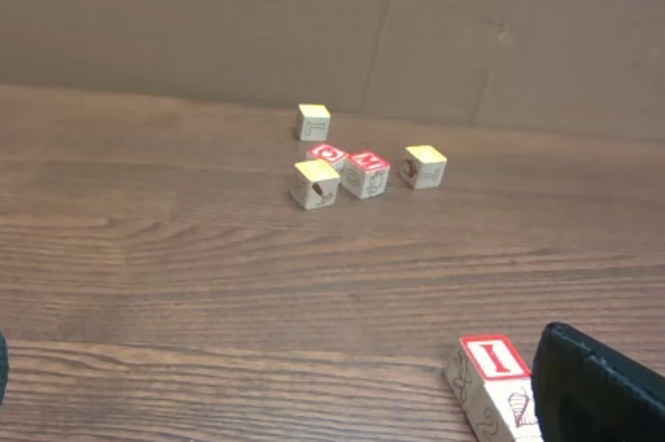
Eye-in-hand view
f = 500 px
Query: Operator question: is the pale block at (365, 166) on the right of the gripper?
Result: Yes
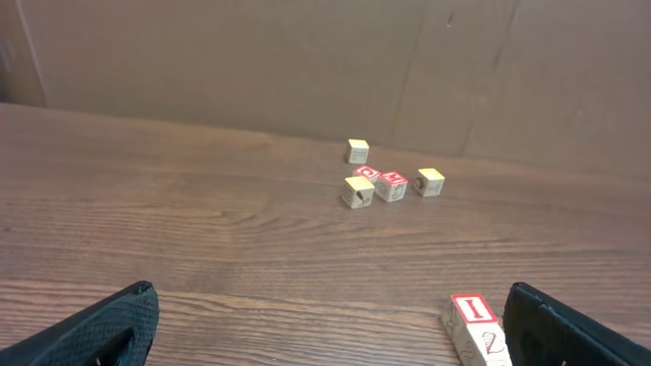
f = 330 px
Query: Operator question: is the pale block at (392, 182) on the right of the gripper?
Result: Yes
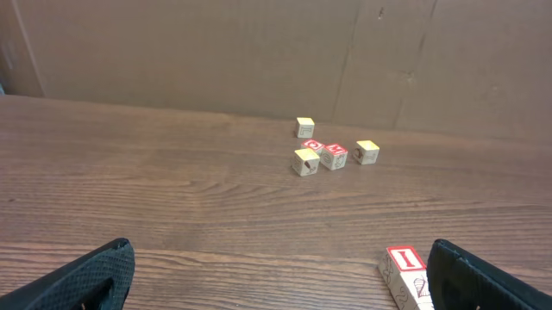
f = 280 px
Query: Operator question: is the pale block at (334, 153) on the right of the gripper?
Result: Yes
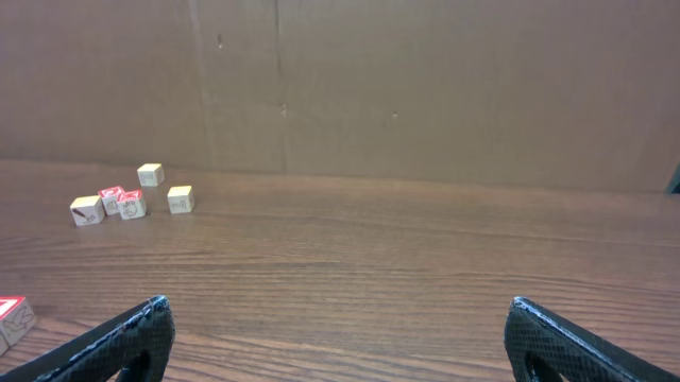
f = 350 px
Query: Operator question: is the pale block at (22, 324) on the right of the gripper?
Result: No
